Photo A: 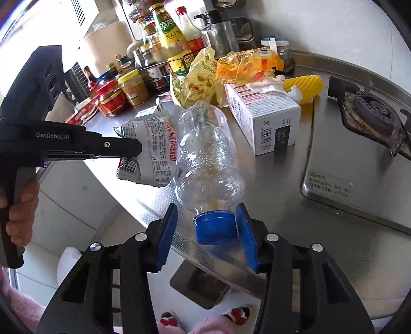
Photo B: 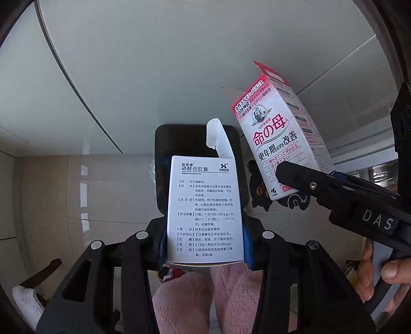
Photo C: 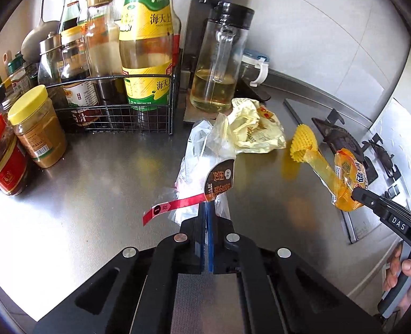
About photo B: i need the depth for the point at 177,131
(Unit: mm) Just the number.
346

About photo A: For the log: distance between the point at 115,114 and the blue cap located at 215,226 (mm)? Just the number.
510

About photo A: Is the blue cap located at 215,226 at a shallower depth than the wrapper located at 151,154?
Yes.

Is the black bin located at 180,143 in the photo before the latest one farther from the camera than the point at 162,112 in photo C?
Yes.

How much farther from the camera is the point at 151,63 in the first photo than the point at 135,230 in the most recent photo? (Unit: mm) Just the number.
224

